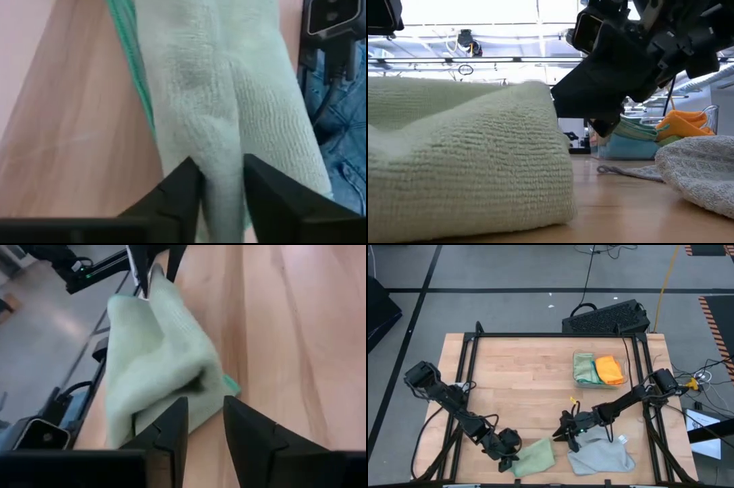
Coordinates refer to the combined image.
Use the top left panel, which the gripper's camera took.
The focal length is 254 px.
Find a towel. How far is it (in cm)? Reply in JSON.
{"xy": [221, 113], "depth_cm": 10.5}
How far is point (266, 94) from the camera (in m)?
0.12
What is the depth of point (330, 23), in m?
0.21
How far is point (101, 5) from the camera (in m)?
0.14
